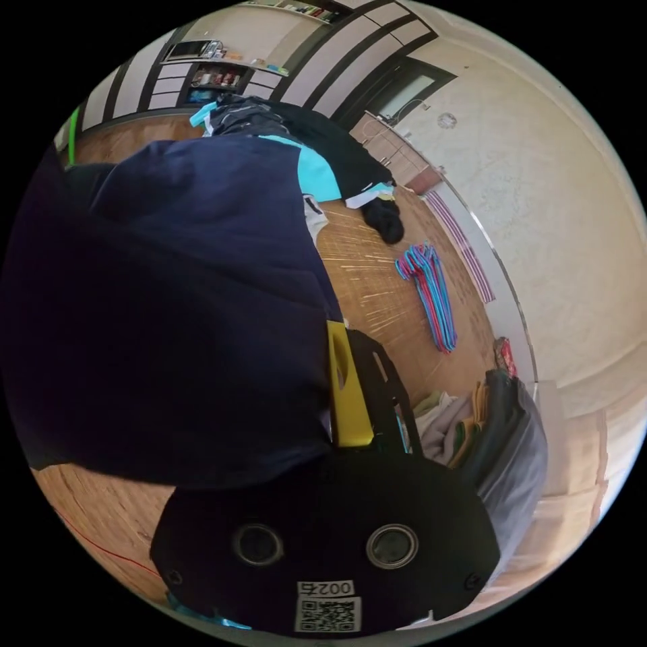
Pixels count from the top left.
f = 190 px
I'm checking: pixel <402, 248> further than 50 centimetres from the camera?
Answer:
Yes
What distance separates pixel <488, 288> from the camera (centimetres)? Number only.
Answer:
151.9
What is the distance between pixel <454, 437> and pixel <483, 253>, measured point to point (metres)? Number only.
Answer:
2.165
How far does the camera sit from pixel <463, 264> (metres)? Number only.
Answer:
1.597
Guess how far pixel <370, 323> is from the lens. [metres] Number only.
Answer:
0.422
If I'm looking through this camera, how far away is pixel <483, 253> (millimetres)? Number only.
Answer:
1470
